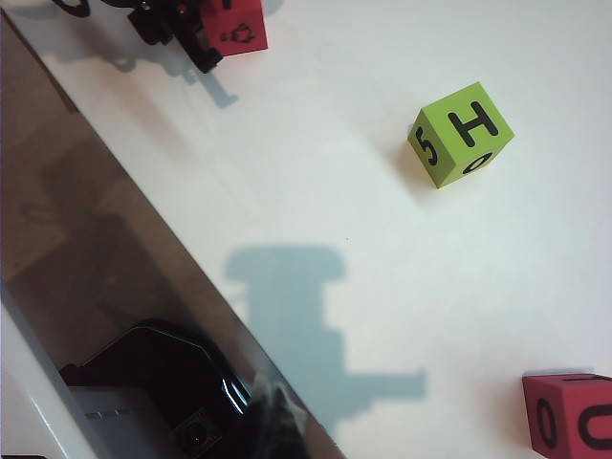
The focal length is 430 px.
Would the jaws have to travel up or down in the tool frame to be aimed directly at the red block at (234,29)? Up.
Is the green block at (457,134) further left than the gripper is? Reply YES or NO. NO.
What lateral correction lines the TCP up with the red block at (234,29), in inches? 2.4 in to the left.
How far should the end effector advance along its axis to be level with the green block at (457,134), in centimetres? 24.7 cm.
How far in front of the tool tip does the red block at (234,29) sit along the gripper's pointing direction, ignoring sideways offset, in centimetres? 33.4 cm.
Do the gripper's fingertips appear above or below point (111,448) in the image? Above.
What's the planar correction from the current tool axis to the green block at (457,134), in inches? 4.3 in to the right, then 1.0 in down.
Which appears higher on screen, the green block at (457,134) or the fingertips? The green block at (457,134).
